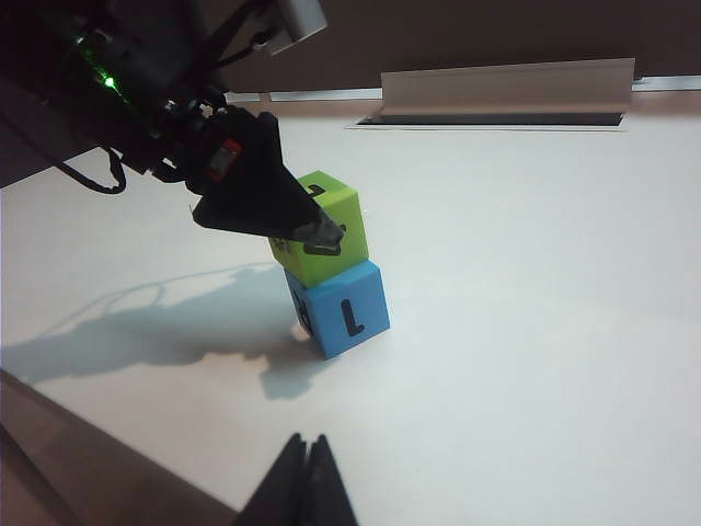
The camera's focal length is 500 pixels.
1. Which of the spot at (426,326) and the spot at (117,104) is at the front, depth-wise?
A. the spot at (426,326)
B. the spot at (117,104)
B.
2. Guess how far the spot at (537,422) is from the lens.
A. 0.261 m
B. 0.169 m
A.
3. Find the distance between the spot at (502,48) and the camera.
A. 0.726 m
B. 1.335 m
A.
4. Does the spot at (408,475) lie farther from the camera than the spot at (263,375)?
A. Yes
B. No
B.
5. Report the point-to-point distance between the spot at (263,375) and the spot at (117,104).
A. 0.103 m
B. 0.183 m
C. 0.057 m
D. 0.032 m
B.
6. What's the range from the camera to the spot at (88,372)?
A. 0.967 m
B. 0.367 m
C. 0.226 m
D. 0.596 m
B.
